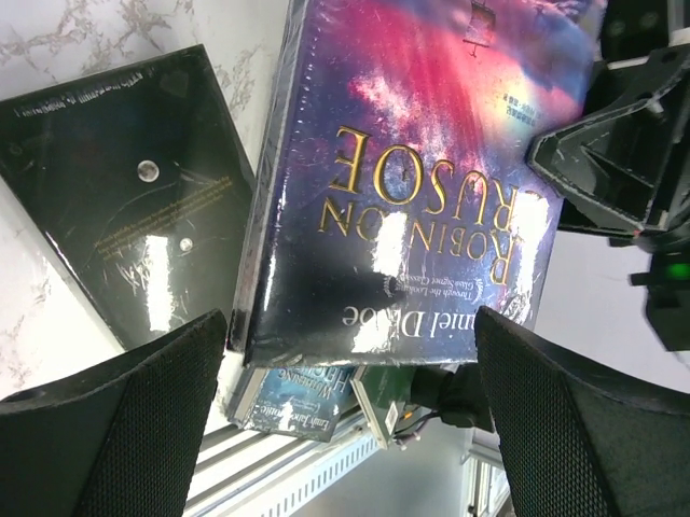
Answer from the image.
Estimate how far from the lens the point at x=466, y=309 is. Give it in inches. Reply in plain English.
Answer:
Somewhere near 7.1 inches.
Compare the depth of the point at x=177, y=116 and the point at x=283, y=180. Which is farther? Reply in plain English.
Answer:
The point at x=177, y=116, it's more distant.
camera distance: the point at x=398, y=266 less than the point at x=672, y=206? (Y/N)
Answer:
Y
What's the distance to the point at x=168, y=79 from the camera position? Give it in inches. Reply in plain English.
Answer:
Depth: 11.2 inches.
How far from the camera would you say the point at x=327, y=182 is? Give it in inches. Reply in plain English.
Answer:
Somewhere near 5.3 inches.
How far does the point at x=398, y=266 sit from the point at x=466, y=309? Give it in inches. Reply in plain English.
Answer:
Estimated: 1.8 inches.
